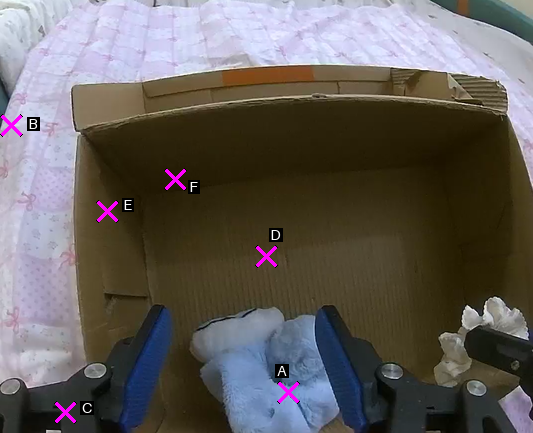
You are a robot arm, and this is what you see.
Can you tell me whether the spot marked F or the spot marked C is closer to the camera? the spot marked C
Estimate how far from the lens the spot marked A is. about 6 inches
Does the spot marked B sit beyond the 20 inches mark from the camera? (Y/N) N
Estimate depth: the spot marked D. about 9 inches
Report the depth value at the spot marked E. about 6 inches
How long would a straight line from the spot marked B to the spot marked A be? about 18 inches
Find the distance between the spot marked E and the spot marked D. about 5 inches
